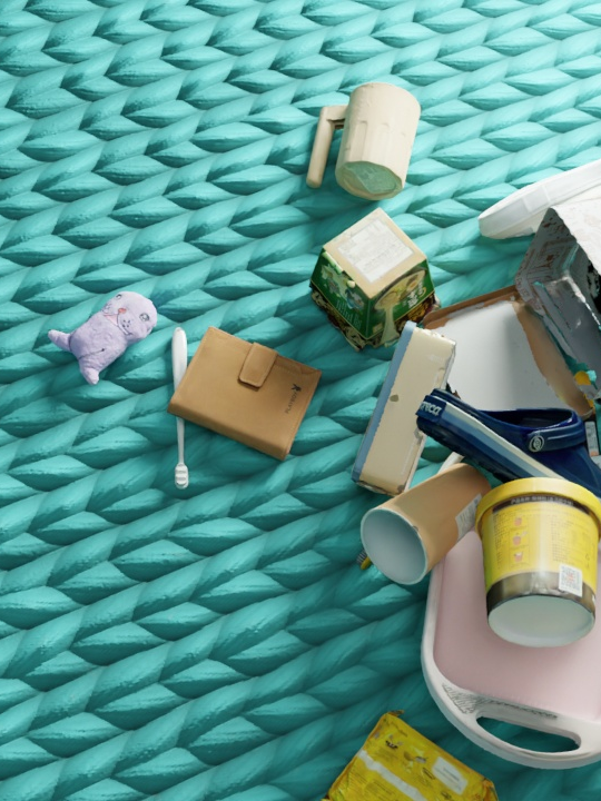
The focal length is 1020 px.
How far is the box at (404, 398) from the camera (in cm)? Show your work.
Edge pixels: (432, 331), (376, 492)
Real span across the view: about 17.1 cm
Span in pixels = sqrt((432 - 376)^2 + (492 - 331)^2) = 170 px
Distance = focal length * real span / span in pixels = 1020 * 17.1 / 170 = 102.6 cm
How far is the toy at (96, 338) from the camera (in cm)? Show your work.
Edge pixels: (79, 369), (152, 303)
Real span across the view: about 10.4 cm
Span in pixels = sqrt((152 - 79)^2 + (369 - 303)^2) = 98 px
Distance = focal length * real span / span in pixels = 1020 * 10.4 / 98 = 108.2 cm
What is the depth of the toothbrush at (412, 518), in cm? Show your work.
Edge pixels: (364, 564), (478, 487)
Real span across the view: about 14.1 cm
Span in pixels = sqrt((478 - 364)^2 + (564 - 487)^2) = 138 px
Distance = focal length * real span / span in pixels = 1020 * 14.1 / 138 = 104.2 cm
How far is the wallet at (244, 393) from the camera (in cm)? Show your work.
Edge pixels: (187, 367), (303, 417)
Real span across the view: about 13.2 cm
Span in pixels = sqrt((303 - 187)^2 + (417 - 367)^2) = 126 px
Distance = focal length * real span / span in pixels = 1020 * 13.2 / 126 = 106.9 cm
